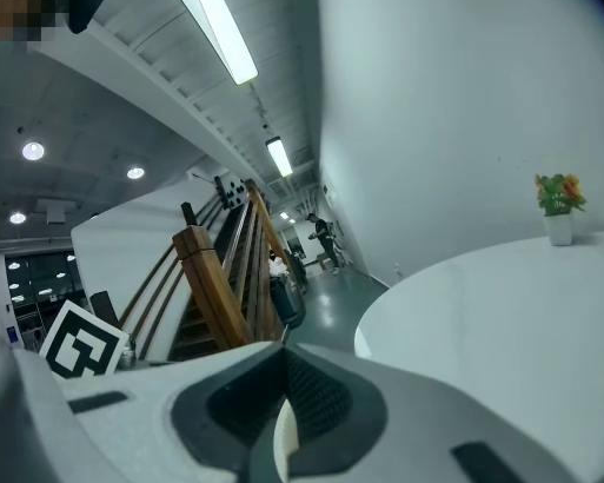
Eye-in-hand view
<question>What depth does the camera see pixel (345, 335) at, in feet?</question>
<answer>5.1</answer>
<question>Given 3 ft, is pixel (415, 298) nearer the camera than that? Reply YES or NO.</question>
<answer>YES</answer>
<question>How much distance lies between pixel (258, 166) and pixel (270, 169), point to point, in feet?</question>
<answer>1.0</answer>
<question>camera to pixel (179, 197) distance pls
Give it in feet.</question>
<answer>10.2</answer>
<question>Give me the depth of pixel (259, 278). Give it in feet.</question>
<answer>6.2</answer>
